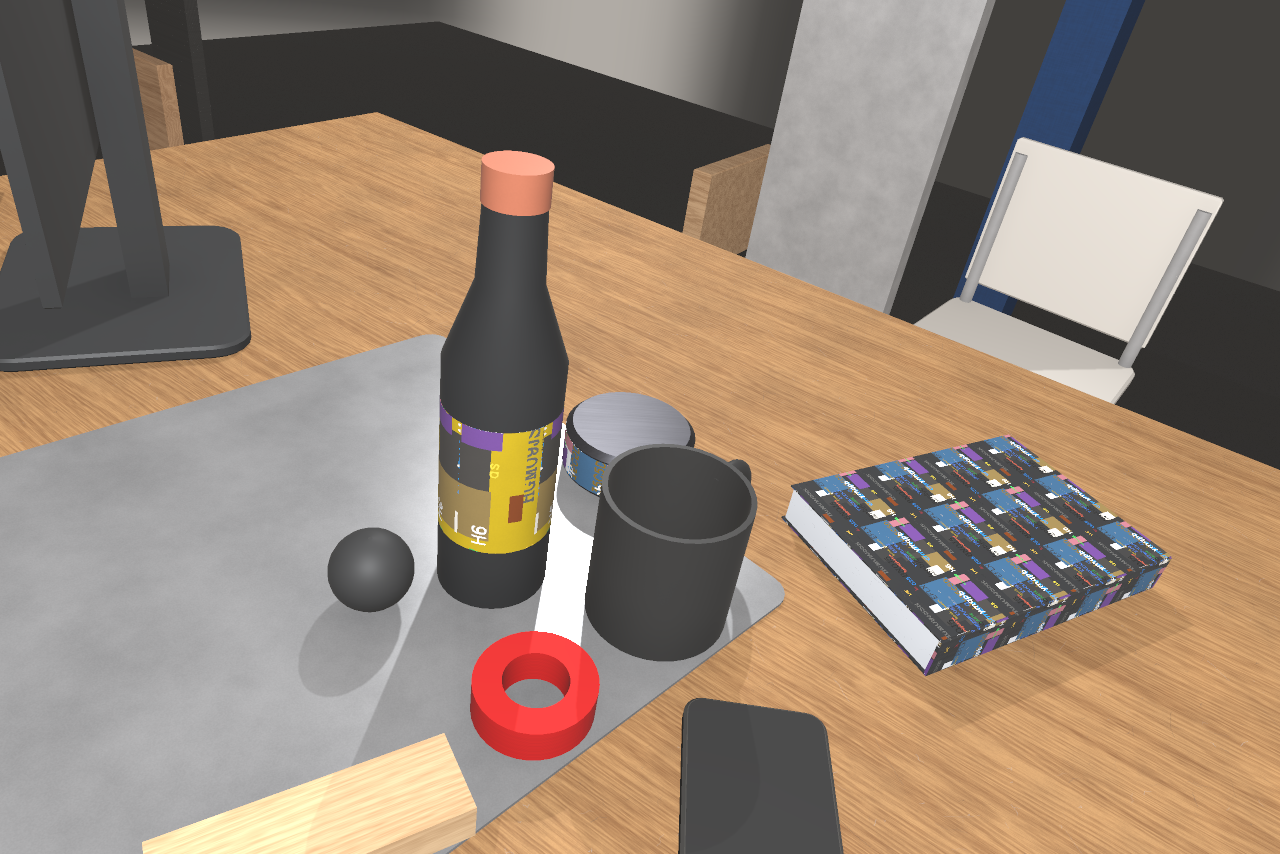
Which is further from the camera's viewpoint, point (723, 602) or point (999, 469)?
point (999, 469)

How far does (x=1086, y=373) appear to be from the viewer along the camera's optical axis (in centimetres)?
189.1

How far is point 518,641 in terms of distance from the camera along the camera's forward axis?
42.6 centimetres

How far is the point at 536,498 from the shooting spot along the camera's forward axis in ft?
1.425

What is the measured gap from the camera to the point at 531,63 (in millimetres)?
5456

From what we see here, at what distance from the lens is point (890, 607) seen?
1.614 feet

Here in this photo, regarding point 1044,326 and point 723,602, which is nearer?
point 723,602

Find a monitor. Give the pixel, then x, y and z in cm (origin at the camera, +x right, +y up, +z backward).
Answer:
(49, 174), at (-29.0, 12.4, -42.9)

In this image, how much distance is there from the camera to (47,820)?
343 millimetres

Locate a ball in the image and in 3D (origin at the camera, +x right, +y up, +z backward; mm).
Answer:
(370, 569), at (-132, -70, -427)

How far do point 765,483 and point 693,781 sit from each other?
0.808 ft

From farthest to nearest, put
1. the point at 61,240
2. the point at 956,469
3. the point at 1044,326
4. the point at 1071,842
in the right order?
the point at 1044,326 > the point at 956,469 > the point at 61,240 > the point at 1071,842

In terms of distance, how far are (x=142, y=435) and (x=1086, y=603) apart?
1.920ft

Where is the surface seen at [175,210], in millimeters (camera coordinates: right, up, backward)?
(-435, 203, -818)

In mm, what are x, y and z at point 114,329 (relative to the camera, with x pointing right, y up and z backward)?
(-373, 69, -620)

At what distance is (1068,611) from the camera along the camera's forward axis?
517mm

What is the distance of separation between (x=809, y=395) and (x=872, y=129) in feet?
3.328

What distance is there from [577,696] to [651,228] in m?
0.647

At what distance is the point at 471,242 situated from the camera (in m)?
0.854
